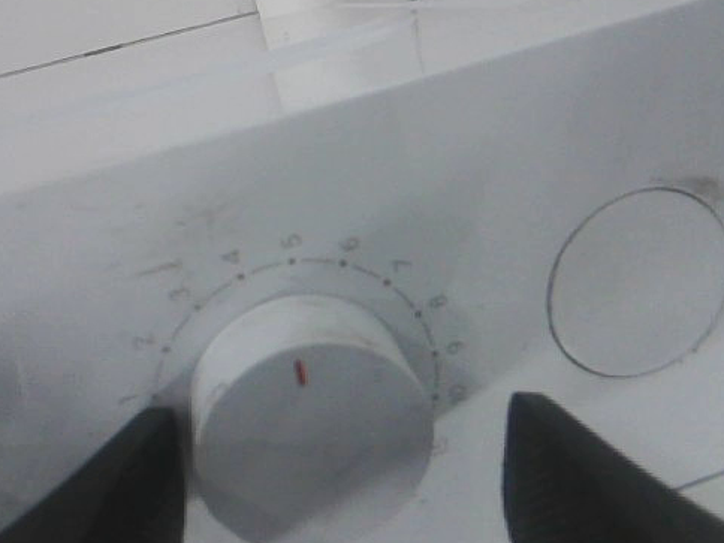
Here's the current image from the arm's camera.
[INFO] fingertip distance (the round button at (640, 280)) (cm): 6.2
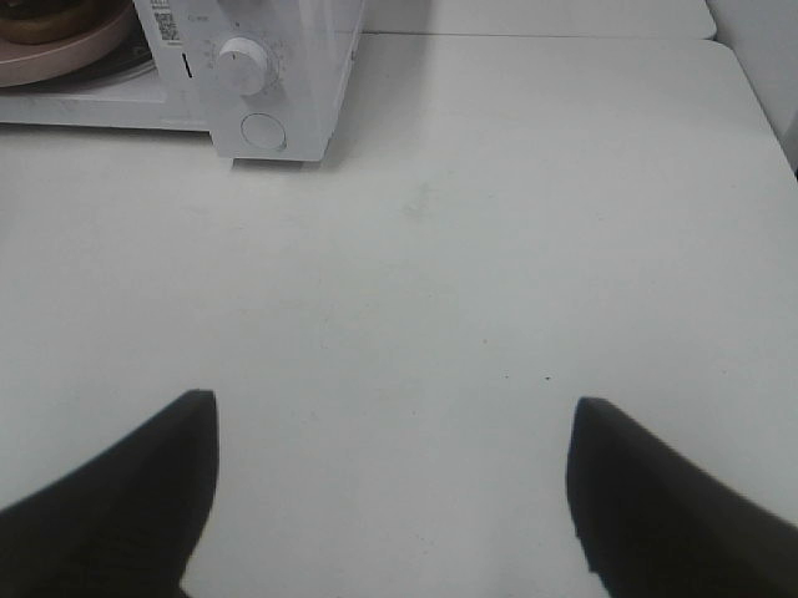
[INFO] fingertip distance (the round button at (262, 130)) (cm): 43.0
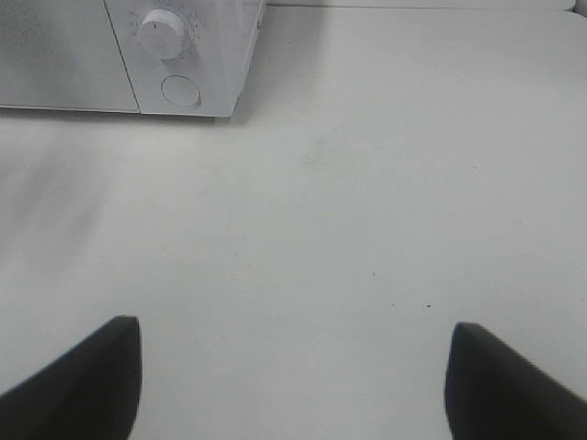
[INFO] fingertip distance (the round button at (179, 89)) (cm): 43.0
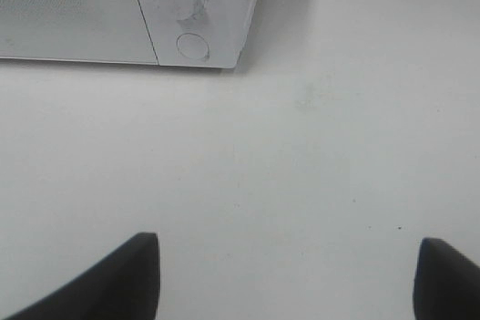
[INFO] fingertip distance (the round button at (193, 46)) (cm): 43.1
